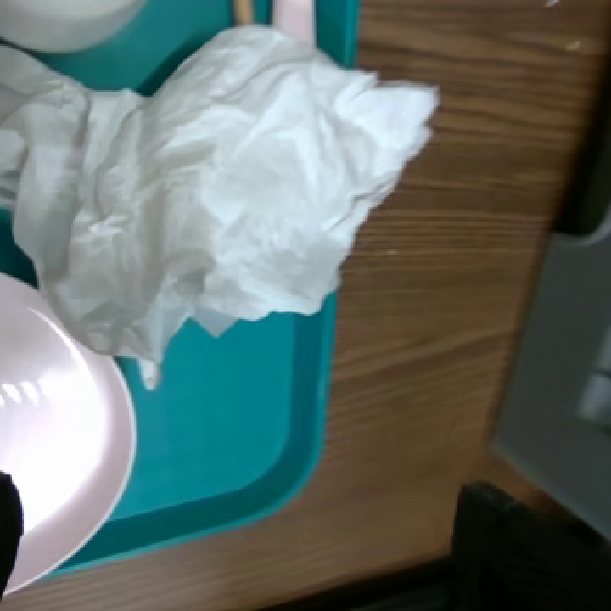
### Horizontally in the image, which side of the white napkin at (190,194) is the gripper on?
right

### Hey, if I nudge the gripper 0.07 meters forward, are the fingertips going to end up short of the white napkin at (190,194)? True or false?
true

